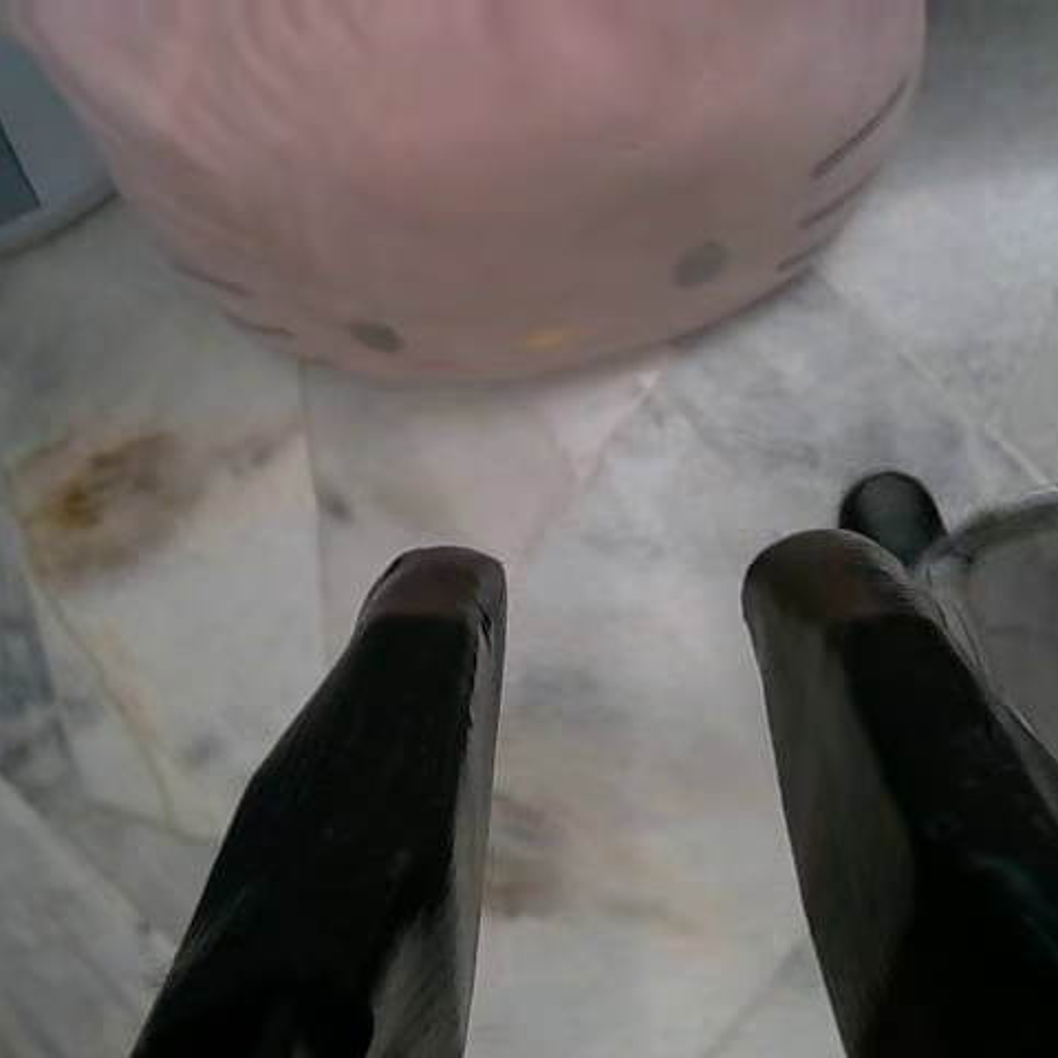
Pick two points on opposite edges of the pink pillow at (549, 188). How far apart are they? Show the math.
Real span: about 36.8 cm
Edges: (120, 188), (862, 188)
Apparent span = 862 - 120 = 742 px
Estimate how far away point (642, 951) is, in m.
0.67
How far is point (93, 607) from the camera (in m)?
0.69
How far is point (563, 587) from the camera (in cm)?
64.7
